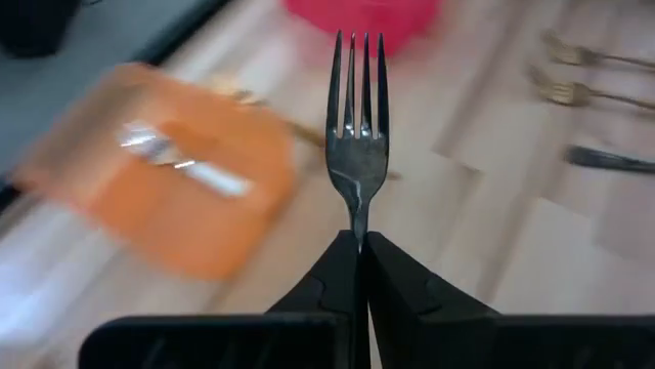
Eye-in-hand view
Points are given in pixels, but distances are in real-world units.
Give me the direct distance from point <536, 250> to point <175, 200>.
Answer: ~11.6 inches
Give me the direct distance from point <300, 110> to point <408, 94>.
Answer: ~4.2 inches
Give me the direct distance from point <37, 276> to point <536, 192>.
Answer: ~16.3 inches
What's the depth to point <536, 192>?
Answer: ~10.2 inches
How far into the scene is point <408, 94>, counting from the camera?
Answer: ~12.6 inches
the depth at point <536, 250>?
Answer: ~9.3 inches
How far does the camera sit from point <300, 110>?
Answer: ~12.9 inches
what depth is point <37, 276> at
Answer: ~10.9 inches
